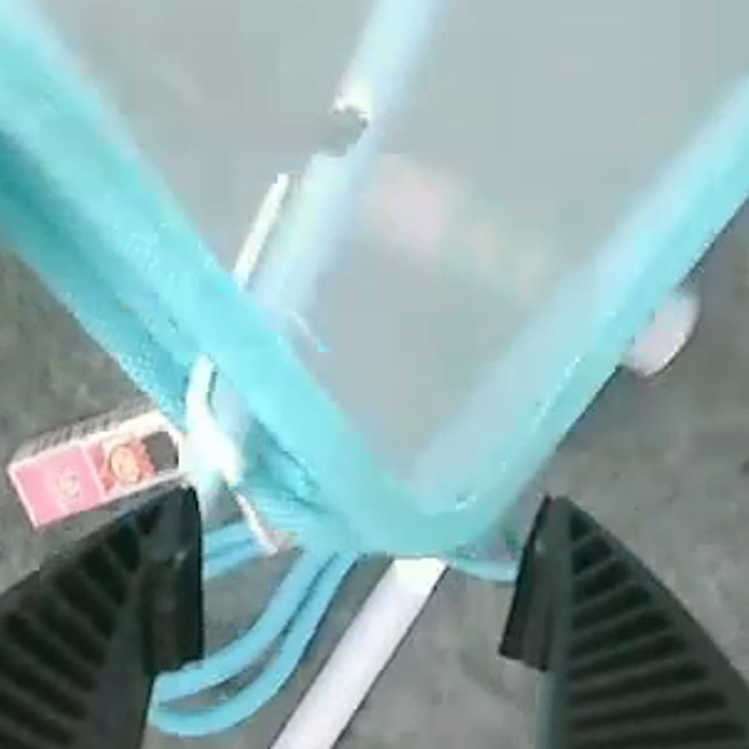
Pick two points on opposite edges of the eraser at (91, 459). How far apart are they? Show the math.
Actual span ~ 2.0 cm
Endpoints: (78, 422), (107, 504)
Apparent span = sqrt((107 - 78)**2 + (504 - 422)**2) = 87 px
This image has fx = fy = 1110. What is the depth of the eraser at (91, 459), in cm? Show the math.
Depth = focal length * actual span / apparent span = 1110 * 2.0 / 87 = 25.5 cm
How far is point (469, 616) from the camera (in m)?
0.276
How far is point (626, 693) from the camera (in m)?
0.097
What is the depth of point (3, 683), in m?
0.097
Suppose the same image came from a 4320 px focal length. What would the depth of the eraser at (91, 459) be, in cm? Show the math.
Depth = focal length * actual span / apparent span = 4320 * 2.0 / 87 = 99.3 cm
